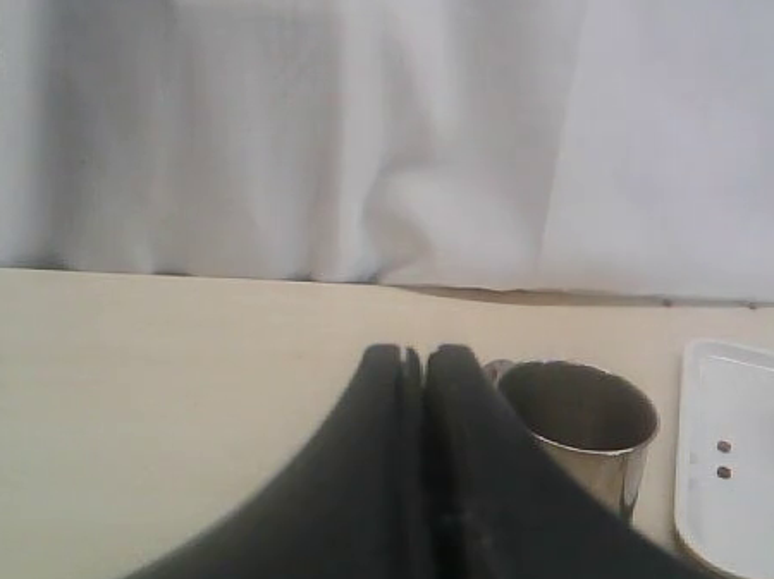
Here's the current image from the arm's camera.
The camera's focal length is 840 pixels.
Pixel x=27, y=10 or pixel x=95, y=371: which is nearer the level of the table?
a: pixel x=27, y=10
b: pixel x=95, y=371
b
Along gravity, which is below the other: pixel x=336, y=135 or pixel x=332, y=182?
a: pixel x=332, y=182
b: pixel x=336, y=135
a
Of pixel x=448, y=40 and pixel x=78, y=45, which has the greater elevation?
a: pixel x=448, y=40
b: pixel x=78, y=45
a
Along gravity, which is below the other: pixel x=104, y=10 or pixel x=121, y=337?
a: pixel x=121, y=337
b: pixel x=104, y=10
a
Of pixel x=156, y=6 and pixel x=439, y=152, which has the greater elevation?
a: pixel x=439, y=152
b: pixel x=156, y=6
b
